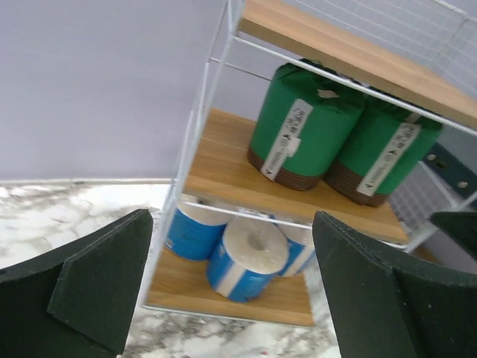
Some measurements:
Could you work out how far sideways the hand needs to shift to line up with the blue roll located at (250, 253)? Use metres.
Should be 0.022 metres right.
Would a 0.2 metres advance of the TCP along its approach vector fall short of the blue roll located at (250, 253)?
nope
